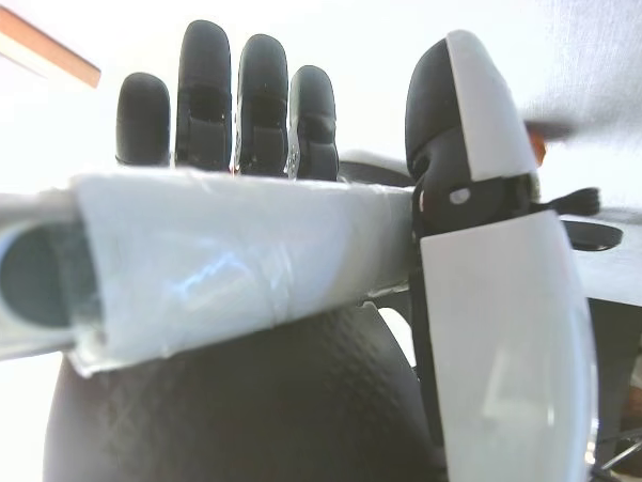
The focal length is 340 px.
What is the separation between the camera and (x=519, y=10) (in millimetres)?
119

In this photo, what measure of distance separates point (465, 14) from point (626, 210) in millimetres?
209

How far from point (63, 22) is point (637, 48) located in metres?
0.277

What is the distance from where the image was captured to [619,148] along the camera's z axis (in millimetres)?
174

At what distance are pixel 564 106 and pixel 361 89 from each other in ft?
0.326

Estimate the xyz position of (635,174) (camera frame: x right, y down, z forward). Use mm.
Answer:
(185, -40, 192)

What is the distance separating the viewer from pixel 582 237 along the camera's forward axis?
0.245 m

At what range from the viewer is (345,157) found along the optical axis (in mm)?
272

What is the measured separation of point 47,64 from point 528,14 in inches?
10.44

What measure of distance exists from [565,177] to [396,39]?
0.151m

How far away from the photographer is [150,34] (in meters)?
0.187

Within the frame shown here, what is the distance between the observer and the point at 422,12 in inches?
5.19

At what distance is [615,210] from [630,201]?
0.059ft

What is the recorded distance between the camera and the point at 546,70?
141 millimetres

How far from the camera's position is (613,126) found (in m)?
0.160

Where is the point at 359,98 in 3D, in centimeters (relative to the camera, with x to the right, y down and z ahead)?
(2.2, -8.0, 19.7)

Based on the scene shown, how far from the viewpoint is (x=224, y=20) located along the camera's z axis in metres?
0.164

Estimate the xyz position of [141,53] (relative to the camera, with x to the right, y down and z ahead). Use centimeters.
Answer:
(-10.8, -11.2, 20.6)
